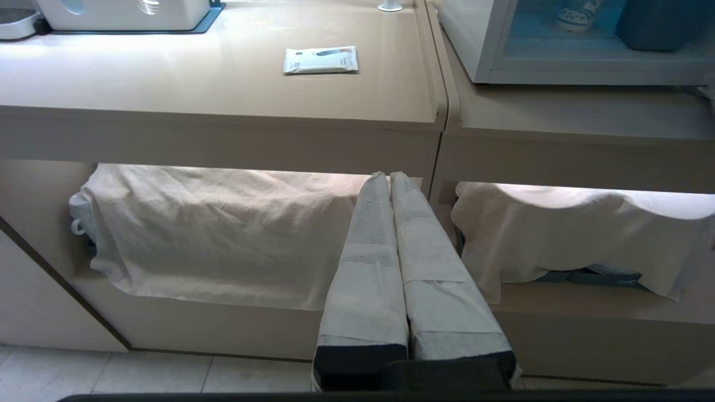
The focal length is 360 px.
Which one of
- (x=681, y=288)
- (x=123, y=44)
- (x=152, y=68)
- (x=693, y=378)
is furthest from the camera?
(x=693, y=378)

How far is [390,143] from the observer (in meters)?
0.52

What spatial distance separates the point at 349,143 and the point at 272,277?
1.554 ft

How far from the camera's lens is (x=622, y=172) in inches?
20.72

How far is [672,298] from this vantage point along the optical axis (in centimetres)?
86.1

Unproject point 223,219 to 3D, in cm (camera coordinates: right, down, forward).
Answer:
(-30.4, 3.3, 83.2)

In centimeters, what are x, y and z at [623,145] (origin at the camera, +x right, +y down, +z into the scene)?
(36.1, -8.1, 49.1)

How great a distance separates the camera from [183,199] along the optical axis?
0.84 metres

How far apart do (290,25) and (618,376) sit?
129.4 cm

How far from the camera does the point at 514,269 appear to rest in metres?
0.84

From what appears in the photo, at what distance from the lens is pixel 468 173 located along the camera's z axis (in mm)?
555

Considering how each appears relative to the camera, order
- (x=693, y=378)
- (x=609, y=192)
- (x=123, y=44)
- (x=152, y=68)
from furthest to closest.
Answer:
(x=693, y=378) > (x=609, y=192) > (x=123, y=44) > (x=152, y=68)

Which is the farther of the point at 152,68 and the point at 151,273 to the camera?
the point at 151,273

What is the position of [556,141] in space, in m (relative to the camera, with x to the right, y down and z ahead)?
(0.272, -0.087, 0.494)

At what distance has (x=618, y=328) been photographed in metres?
0.86

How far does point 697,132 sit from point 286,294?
794mm

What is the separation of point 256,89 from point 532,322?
803 mm

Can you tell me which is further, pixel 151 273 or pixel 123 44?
pixel 151 273

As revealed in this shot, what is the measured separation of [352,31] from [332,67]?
186mm

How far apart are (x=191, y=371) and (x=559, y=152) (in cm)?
117.3

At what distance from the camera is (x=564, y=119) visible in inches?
19.88

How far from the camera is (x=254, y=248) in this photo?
851 millimetres

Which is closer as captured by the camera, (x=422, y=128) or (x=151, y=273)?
(x=422, y=128)
